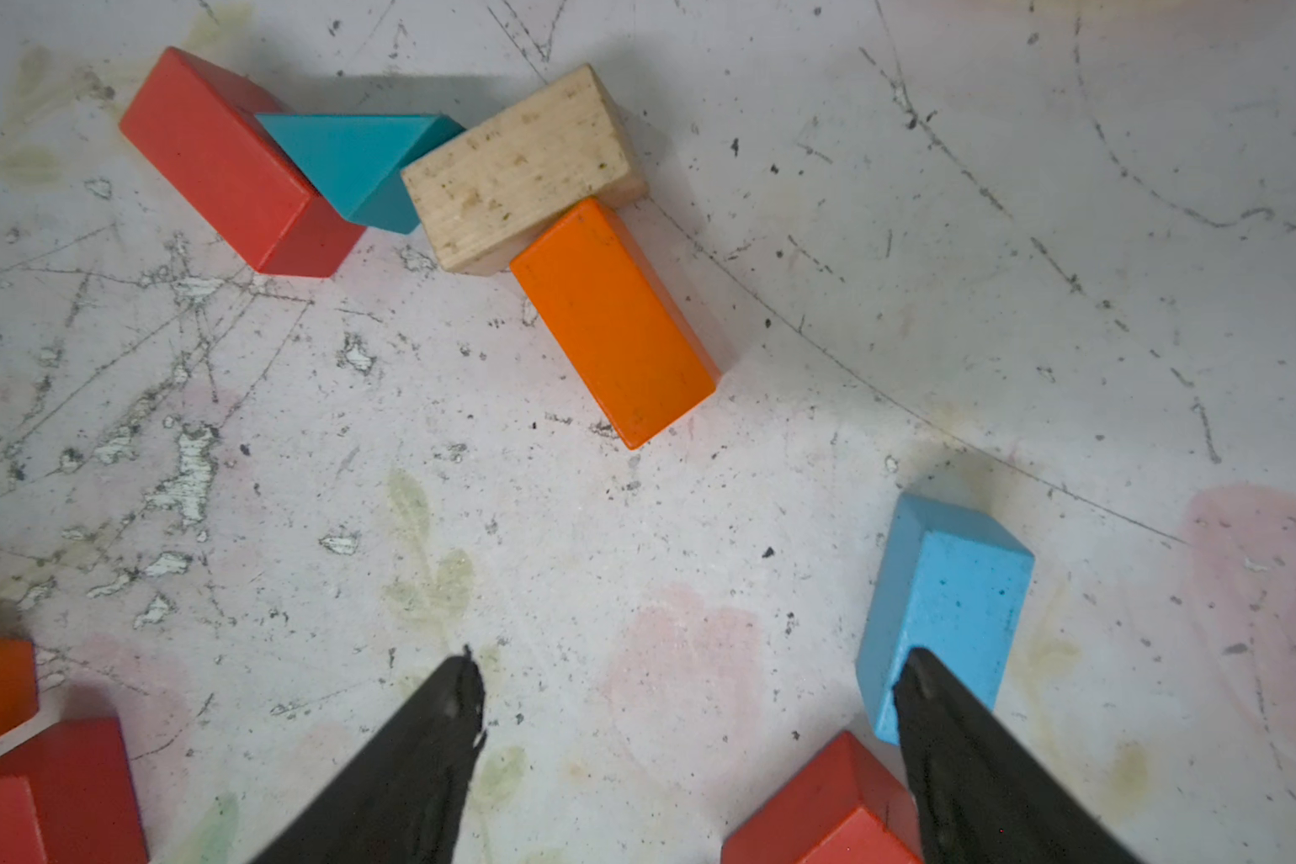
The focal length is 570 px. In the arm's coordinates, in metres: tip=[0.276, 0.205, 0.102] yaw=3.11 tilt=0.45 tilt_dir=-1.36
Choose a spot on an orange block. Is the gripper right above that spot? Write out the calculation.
Orange block: at (585, 274)
Going straight down, the gripper lands at: (716, 525)
Error right in the image ≈ -0.033 m
Error up in the image ≈ 0.072 m
Image right, in the arm's axes = (cos(yaw), sin(yaw)) = (cos(3.11), sin(3.11)) = (-1.000, 0.032)
Image up, in the arm's axes = (-sin(yaw), cos(yaw)) = (-0.032, -1.000)
Move = error right · image right + error up · image up = -0.033 · (-1.000, 0.032) + 0.072 · (-0.032, -1.000) = (0.031, -0.073) m
Goal = tip + move = (0.276, 0.205) + (0.031, -0.073) = (0.307, 0.132) m
Distance to move = √(0.031² + (-0.073)²) = 0.079 m
Lined up (within 0.02 m)? 0.079 ≥ 0.02, so no
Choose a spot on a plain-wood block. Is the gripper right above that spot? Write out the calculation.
Plain-wood block: at (546, 155)
Going straight down, the gripper lands at: (716, 525)
Error right in the image ≈ -0.044 m
Error up in the image ≈ 0.101 m
Image right, in the arm's axes = (cos(yaw), sin(yaw)) = (cos(3.11), sin(3.11)) = (-1.000, 0.032)
Image up, in the arm's axes = (-sin(yaw), cos(yaw)) = (-0.032, -1.000)
Move = error right · image right + error up · image up = -0.044 · (-1.000, 0.032) + 0.101 · (-0.032, -1.000) = (0.041, -0.102) m
Goal = tip + move = (0.276, 0.205) + (0.041, -0.102) = (0.317, 0.103) m
Distance to move = √(0.041² + (-0.102)²) = 0.110 m
Lined up (within 0.02 m)? 0.110 ≥ 0.02, so no
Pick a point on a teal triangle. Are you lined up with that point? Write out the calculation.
Teal triangle: at (349, 151)
Going straight down, the gripper lands at: (716, 525)
Error right in the image ≈ -0.100 m
Error up in the image ≈ 0.104 m
Image right, in the arm's axes = (cos(yaw), sin(yaw)) = (cos(3.11), sin(3.11)) = (-1.000, 0.032)
Image up, in the arm's axes = (-sin(yaw), cos(yaw)) = (-0.032, -1.000)
Move = error right · image right + error up · image up = -0.100 · (-1.000, 0.032) + 0.104 · (-0.032, -1.000) = (0.097, -0.107) m
Goal = tip + move = (0.276, 0.205) + (0.097, -0.107) = (0.373, 0.098) m
Distance to move = √(0.097² + (-0.107)²) = 0.144 m
Lined up (within 0.02 m)? 0.144 ≥ 0.02, so no
